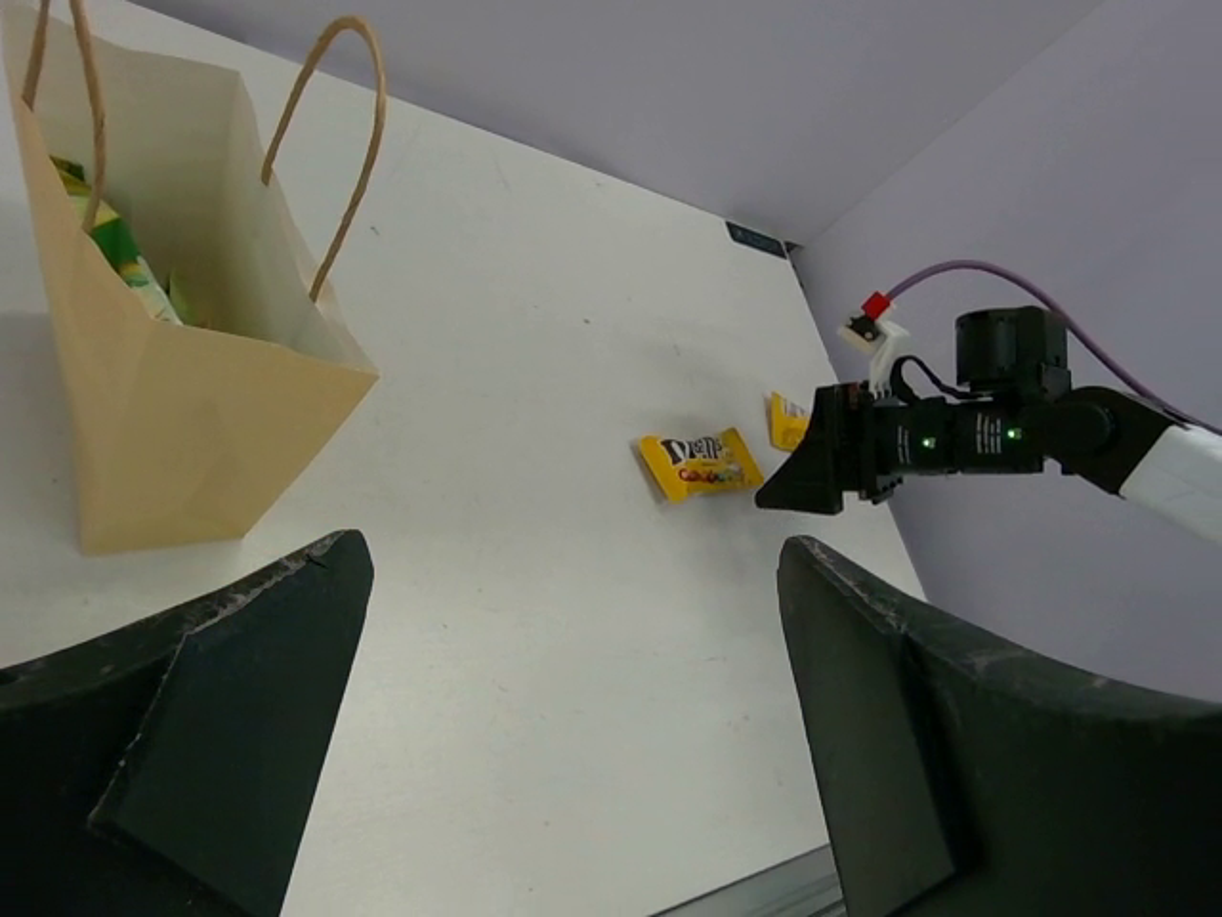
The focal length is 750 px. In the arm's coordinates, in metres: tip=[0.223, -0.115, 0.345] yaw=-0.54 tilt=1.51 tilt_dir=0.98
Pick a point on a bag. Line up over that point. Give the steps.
Bag: at (197, 421)
Going straight down, the gripper lands at: (203, 806)
Gap right in the image ≈ -0.067 m
Gap up in the image ≈ 0.117 m
Image right, in the arm's axes = (cos(yaw), sin(yaw)) = (cos(-0.54), sin(-0.54)) = (0.858, -0.514)
Image up, in the arm's axes = (-sin(yaw), cos(yaw)) = (0.514, 0.858)
Move = gap right × image right + gap up × image up = -0.067 × (0.858, -0.514) + 0.117 × (0.514, 0.858) = (0.003, 0.135) m
Target = tip + move = (0.223, -0.115) + (0.003, 0.135) = (0.226, 0.020) m
Distance to move = √(0.003² + 0.135²) = 0.135 m
Lined up before the move (within 0.02 m)? 0.135 ≥ 0.02, so no
